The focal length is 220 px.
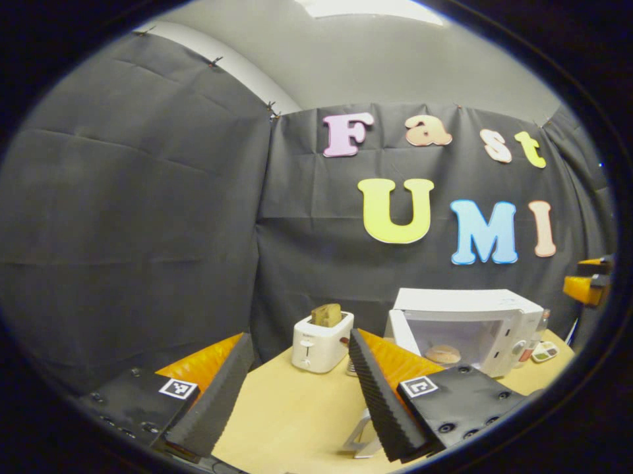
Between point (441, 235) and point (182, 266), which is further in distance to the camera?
point (441, 235)

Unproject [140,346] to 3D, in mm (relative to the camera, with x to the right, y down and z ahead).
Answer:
(-584, 423, 424)

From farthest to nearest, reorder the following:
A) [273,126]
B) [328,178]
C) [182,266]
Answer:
[273,126], [328,178], [182,266]

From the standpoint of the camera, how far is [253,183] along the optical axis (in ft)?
3.39

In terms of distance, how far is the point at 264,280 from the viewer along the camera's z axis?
1016 mm

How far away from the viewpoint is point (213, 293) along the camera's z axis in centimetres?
76.0

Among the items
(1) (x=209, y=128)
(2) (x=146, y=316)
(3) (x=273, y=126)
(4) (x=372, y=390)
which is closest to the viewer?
(4) (x=372, y=390)

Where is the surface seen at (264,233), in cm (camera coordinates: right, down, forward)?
(-26.9, -2.2, 107.5)

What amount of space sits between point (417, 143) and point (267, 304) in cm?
124.3

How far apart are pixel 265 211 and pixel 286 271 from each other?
37.3cm

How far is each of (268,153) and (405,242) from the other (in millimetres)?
960

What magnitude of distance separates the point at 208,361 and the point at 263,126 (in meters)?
1.39

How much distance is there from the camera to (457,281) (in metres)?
0.76

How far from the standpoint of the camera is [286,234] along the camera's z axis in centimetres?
103.2

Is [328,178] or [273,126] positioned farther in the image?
[273,126]

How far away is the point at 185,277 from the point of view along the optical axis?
0.65 m

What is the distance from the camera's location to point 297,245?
1.01m

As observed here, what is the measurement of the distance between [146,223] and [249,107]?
99.9 cm

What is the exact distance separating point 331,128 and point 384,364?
4.305 ft

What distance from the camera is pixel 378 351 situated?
10.9 cm

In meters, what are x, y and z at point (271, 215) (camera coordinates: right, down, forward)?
(-0.228, -0.127, 1.065)

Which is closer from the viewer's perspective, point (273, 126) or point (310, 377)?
point (310, 377)

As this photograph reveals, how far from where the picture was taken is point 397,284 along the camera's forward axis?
2.787 feet
